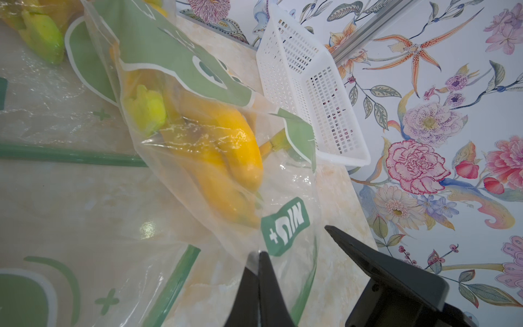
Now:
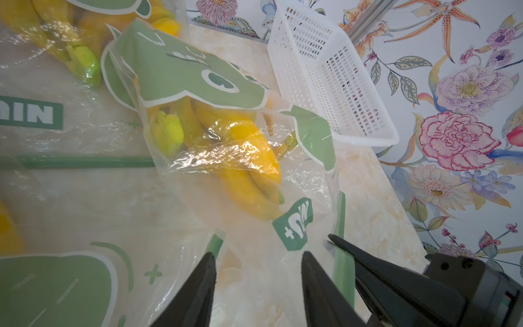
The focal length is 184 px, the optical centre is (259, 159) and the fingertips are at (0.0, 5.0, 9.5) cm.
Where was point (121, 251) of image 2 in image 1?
[67, 270]
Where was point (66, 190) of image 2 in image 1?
[0, 186]
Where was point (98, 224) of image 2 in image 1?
[39, 232]
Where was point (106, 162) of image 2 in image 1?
[60, 156]
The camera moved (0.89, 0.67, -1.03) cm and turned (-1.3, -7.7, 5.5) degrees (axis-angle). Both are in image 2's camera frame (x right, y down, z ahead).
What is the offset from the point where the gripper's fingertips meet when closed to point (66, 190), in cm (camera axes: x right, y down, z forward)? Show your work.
In image 1: (0, 186)
Lens distortion: small
With the camera's turn undone = (0, 186) rotated by (1.3, 7.7, -5.5) degrees = (66, 198)
Parallax in y = 198 − 190 = 8 px, too small to triangulate
Estimated depth ≈ 19.2 cm
Right of the camera = (x − centre x) × depth / focal length = (66 − 259) × 19.2 / 184 = -20.1 cm
Down from the camera = (y − centre y) × depth / focal length = (190 − 159) × 19.2 / 184 = 3.2 cm
From the fingertips = (right, down, depth) − fingertips = (-20.1, 3.2, 19.2) − (0.0, 5.0, 9.5) = (-20.1, -1.8, 9.7) cm
Between the fingers? no
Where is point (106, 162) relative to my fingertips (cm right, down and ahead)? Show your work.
In image 1: (60, 156)
Lens distortion: small
With the camera's turn undone = (60, 156) rotated by (1.3, 7.7, -5.5) degrees = (107, 168)
Parallax in y = 168 − 162 = 6 px, too small to triangulate
Estimated depth ≈ 21.7 cm
Right of the camera = (x − centre x) × depth / focal length = (106 − 259) × 21.7 / 184 = -18.0 cm
Down from the camera = (y − centre y) × depth / focal length = (162 − 159) × 21.7 / 184 = 0.4 cm
From the fingertips = (right, down, depth) − fingertips = (-18.0, 0.4, 21.7) − (0.0, 5.0, 9.5) = (-18.0, -4.6, 12.2) cm
Between the fingers? no
